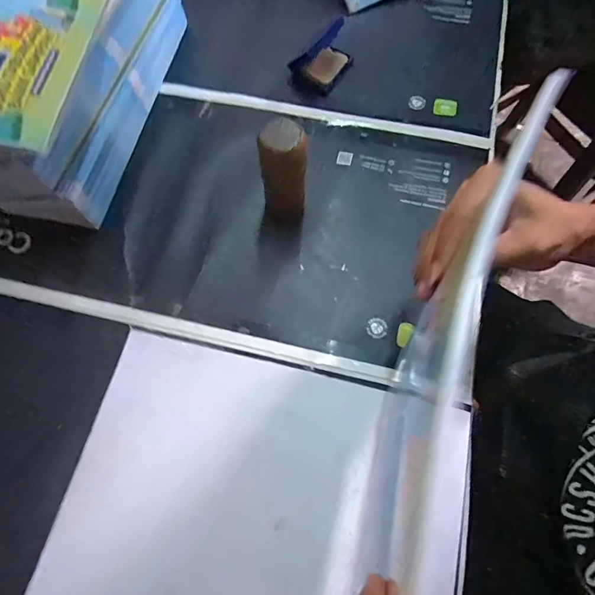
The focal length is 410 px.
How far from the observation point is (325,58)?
0.497 metres

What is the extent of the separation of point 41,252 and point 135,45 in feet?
0.814

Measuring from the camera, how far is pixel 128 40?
1.467ft

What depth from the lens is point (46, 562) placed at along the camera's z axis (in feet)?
1.143

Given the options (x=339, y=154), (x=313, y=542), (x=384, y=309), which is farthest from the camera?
(x=339, y=154)

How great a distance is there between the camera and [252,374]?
1.276ft

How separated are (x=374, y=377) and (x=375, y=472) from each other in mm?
81

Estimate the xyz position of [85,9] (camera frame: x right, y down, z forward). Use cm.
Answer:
(-20.2, -27.4, 39.3)

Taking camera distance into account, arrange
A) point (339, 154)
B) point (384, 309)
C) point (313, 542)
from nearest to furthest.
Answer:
point (313, 542), point (384, 309), point (339, 154)

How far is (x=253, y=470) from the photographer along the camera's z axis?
0.372 metres

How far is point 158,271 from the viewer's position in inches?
16.70

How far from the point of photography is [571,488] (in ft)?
1.125

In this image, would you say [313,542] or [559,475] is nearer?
[313,542]

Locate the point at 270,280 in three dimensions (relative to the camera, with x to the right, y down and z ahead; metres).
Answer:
(-0.028, -0.017, 0.423)

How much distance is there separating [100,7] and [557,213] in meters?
0.459

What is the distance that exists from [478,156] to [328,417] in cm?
33.3

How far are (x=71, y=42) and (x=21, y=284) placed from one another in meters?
0.236

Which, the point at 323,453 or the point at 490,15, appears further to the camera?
the point at 490,15

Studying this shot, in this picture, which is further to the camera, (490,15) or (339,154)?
(490,15)

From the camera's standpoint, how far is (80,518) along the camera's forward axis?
359 millimetres

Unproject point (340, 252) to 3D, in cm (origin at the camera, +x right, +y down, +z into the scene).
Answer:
(4.4, -4.6, 42.9)

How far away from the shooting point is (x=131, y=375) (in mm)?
396

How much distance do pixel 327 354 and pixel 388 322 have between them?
0.068 m
